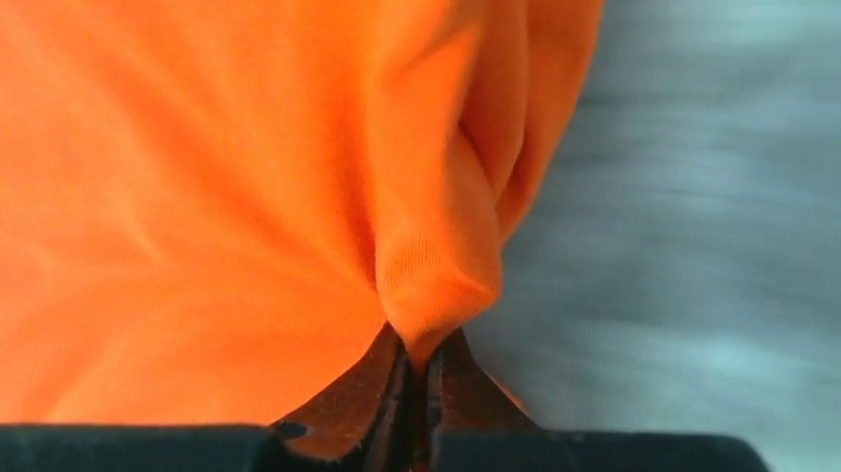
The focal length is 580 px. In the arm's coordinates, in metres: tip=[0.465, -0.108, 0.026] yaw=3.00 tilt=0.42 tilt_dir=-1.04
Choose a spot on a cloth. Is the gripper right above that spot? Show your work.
Cloth: at (435, 268)
Spot straight below the gripper: (436, 300)
Error right in the image ~ 0.008 m
Error up in the image ~ 0.028 m
Image right, in the arm's axes = (cos(yaw), sin(yaw)) = (cos(3.00), sin(3.00)) = (-0.990, 0.141)
Image up, in the arm's axes = (-sin(yaw), cos(yaw)) = (-0.141, -0.990)
Move = error right * image right + error up * image up = 0.008 * (-0.990, 0.141) + 0.028 * (-0.141, -0.990) = (-0.012, -0.027) m
Target = tip + move = (0.465, -0.108) + (-0.012, -0.027) = (0.453, -0.135) m
Distance to move = sqrt((-0.012)**2 + (-0.027)**2) = 0.030 m
Lined up (within 0.02 m)? 0.030 >= 0.02, so no
